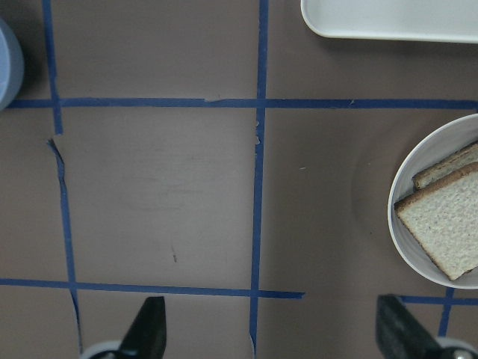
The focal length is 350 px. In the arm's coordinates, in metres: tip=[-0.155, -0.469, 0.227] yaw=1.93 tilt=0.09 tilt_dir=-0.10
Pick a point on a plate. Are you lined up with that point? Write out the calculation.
Plate: at (457, 134)
Going straight down, the gripper lands at: (261, 191)
Offset right in the picture ≈ 0.203 m
Offset up in the picture ≈ 0.060 m
Picture right, in the arm's axes = (cos(yaw), sin(yaw)) = (cos(1.93), sin(1.93)) = (-0.352, 0.936)
Picture up, in the arm's axes = (-sin(yaw), cos(yaw)) = (-0.936, -0.352)
Move = offset right × picture right + offset up × picture up = 0.203 × (-0.352, 0.936) + 0.060 × (-0.936, -0.352) = (-0.128, 0.169) m
New position = tip + move = (-0.155, -0.469) + (-0.128, 0.169) = (-0.283, -0.300) m
Distance to move = √((-0.128)² + 0.169²) = 0.212 m
Lined up (within 0.02 m)? 0.212 ≥ 0.02, so no
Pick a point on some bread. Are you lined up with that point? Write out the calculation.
Bread: at (438, 215)
Going straight down, the gripper lands at: (261, 191)
Offset right in the picture ≈ 0.186 m
Offset up in the picture ≈ -0.023 m
Picture right, in the arm's axes = (cos(yaw), sin(yaw)) = (cos(1.93), sin(1.93)) = (-0.352, 0.936)
Picture up, in the arm's axes = (-sin(yaw), cos(yaw)) = (-0.936, -0.352)
Move = offset right × picture right + offset up × picture up = 0.186 × (-0.352, 0.936) + (-0.023) × (-0.936, -0.352) = (-0.044, 0.182) m
New position = tip + move = (-0.155, -0.469) + (-0.044, 0.182) = (-0.199, -0.287) m
Distance to move = √((-0.044)² + 0.182²) = 0.187 m
Lined up (within 0.02 m)? 0.187 ≥ 0.02, so no
